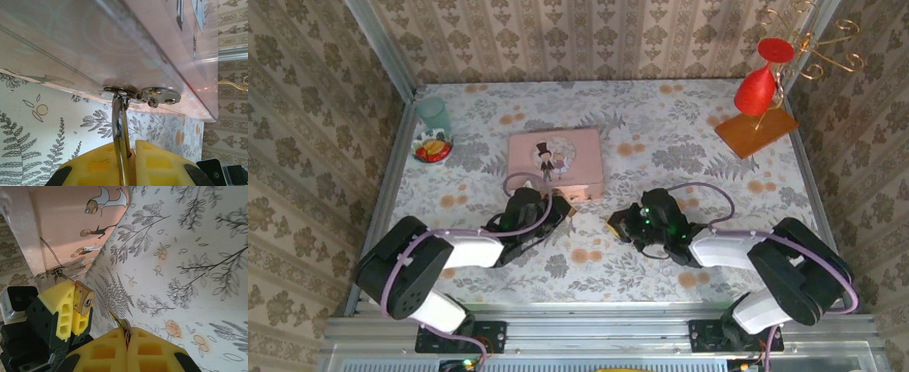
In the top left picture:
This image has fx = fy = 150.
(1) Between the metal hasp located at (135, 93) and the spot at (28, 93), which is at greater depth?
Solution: The spot at (28, 93).
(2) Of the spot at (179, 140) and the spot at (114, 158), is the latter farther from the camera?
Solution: No.
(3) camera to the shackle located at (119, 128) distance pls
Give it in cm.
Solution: Roughly 6.9 centimeters.
